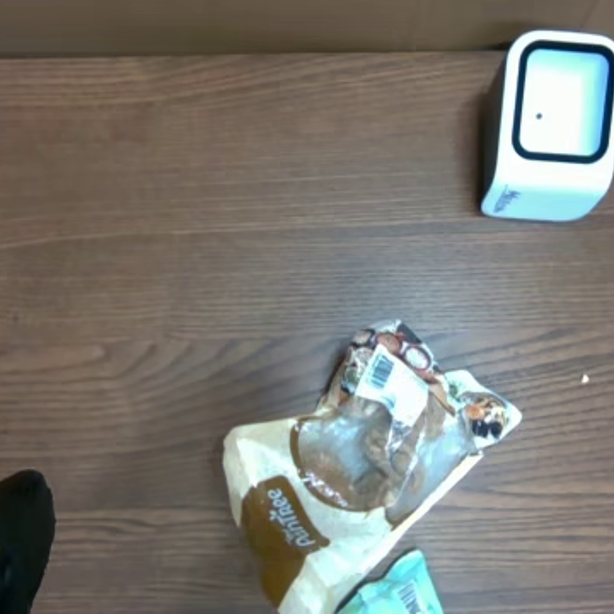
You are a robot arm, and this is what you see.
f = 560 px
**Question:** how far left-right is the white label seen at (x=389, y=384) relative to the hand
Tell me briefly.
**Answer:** Should be 3.7cm to the right.

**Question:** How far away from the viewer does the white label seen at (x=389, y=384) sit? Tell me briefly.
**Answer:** Approximately 38.3cm.

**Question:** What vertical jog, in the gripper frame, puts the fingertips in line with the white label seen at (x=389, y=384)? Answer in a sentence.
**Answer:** Move the gripper 14.3cm down.

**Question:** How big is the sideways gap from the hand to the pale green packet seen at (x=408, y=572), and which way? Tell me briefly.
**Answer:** Best guess: 5.1cm to the right.

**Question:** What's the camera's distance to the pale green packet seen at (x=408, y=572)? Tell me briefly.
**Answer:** 39.1cm or so.

